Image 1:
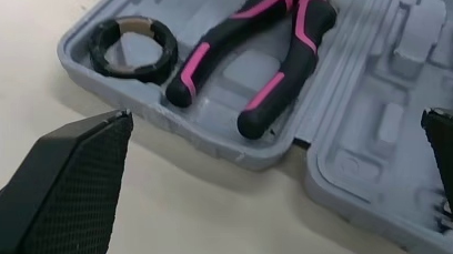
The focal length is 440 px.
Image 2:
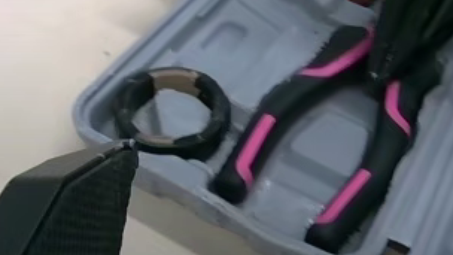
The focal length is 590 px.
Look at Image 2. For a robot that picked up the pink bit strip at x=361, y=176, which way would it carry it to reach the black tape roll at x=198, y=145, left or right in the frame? left
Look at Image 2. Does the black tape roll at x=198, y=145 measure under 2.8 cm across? nope
